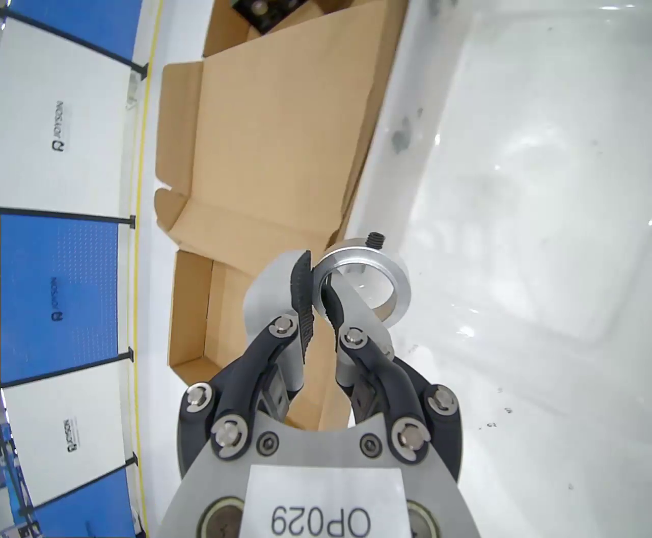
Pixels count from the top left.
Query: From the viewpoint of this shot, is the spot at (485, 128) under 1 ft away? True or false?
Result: True.
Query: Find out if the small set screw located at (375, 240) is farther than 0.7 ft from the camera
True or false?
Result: False.
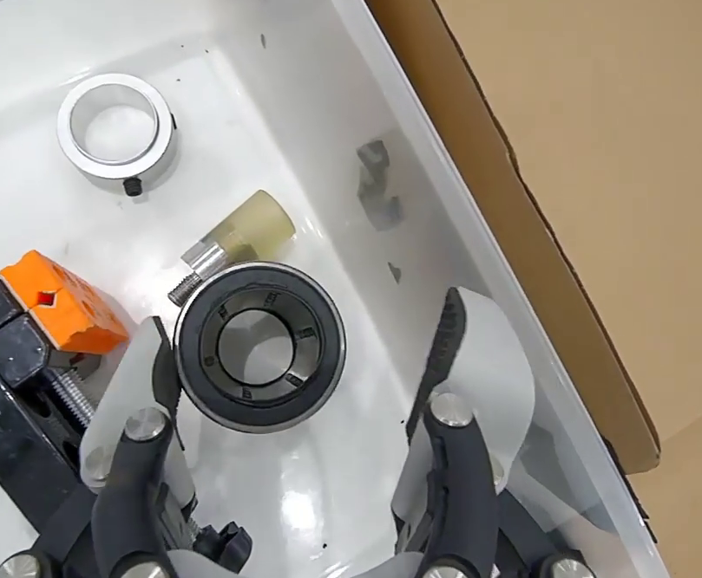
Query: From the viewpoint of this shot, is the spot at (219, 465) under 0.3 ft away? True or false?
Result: False.
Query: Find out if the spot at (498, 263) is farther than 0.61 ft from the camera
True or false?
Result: False.
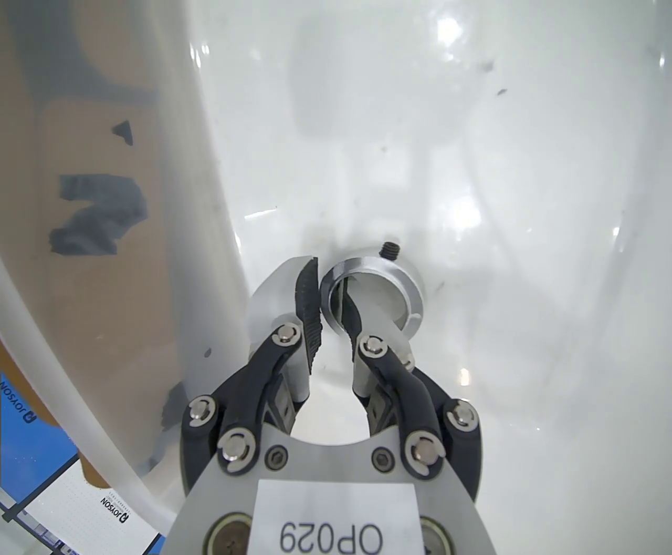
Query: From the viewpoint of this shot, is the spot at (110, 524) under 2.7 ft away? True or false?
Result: False.
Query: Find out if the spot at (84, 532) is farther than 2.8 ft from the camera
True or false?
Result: True.
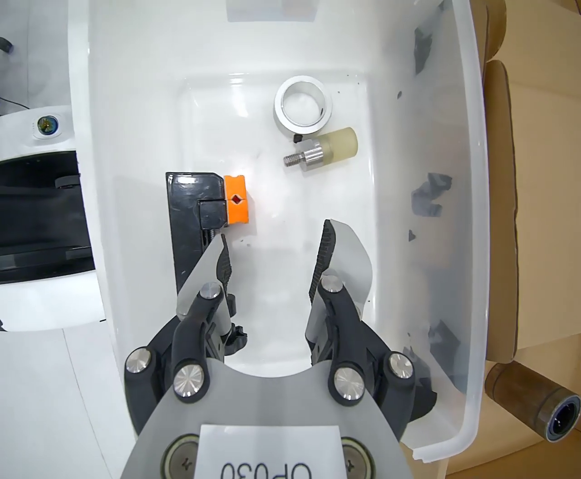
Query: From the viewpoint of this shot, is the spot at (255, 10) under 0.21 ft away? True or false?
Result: False.
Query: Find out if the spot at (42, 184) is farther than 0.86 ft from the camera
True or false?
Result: True.
